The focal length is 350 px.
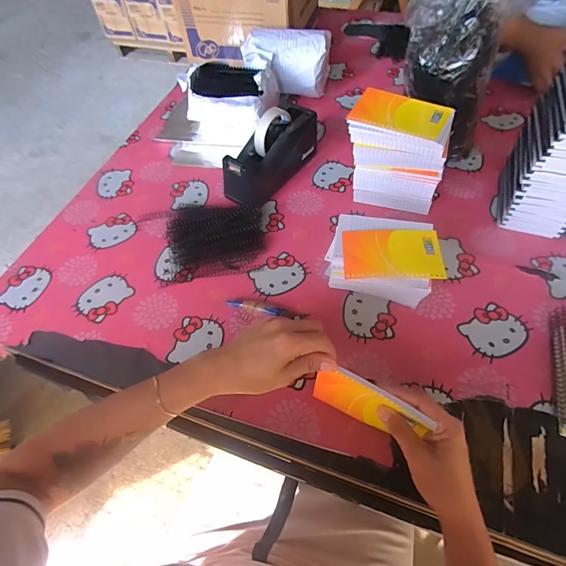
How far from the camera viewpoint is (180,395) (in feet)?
1.149

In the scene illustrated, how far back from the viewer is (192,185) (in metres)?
0.694

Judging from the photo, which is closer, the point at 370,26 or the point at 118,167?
the point at 118,167

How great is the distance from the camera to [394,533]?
53.4cm

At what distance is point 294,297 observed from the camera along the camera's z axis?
539mm

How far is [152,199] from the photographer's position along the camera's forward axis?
678mm

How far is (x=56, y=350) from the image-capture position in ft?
1.676

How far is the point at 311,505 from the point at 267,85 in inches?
29.72

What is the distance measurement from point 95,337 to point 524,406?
587 mm

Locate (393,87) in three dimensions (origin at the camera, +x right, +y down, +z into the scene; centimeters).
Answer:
(26.3, -46.8, 83.8)

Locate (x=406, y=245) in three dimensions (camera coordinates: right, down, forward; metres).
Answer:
(0.170, -0.051, 0.479)

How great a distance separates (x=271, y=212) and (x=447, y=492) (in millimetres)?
478

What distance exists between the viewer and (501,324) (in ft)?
1.620

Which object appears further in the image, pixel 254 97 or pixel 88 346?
pixel 254 97

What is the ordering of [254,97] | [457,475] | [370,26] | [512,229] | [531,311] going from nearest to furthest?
[457,475], [531,311], [512,229], [254,97], [370,26]

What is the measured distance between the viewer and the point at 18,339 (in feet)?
1.725

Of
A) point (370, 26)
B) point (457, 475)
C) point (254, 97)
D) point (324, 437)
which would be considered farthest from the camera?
point (370, 26)

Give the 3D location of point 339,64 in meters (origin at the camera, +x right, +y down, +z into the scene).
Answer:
(0.146, -0.568, 0.910)

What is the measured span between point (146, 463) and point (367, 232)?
1167 mm

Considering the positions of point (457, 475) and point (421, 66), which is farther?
point (421, 66)

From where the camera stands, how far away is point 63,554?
115.3cm

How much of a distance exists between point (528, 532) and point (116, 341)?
0.551m

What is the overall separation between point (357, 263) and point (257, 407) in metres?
0.230
